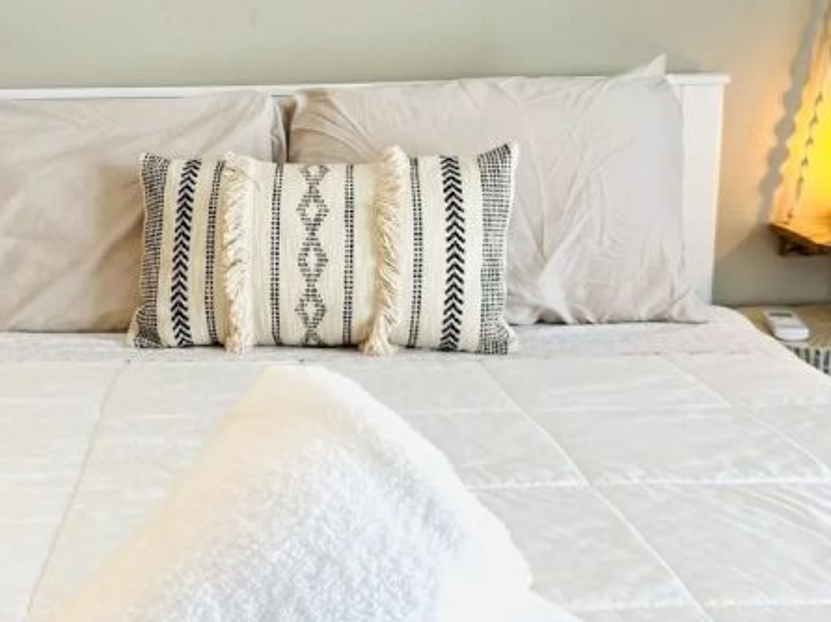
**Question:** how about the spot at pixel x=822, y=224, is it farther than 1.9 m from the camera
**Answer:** yes

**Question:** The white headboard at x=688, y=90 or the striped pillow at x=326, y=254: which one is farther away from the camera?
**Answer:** The white headboard.

